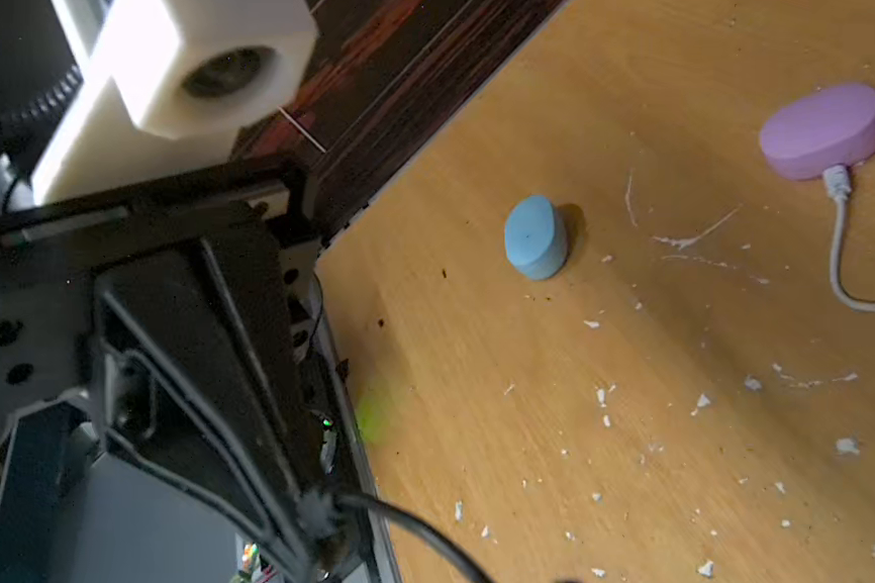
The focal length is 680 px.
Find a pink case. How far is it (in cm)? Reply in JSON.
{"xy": [831, 129], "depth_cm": 35.9}
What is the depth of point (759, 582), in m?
0.289
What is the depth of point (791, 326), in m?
0.340
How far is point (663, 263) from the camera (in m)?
0.414
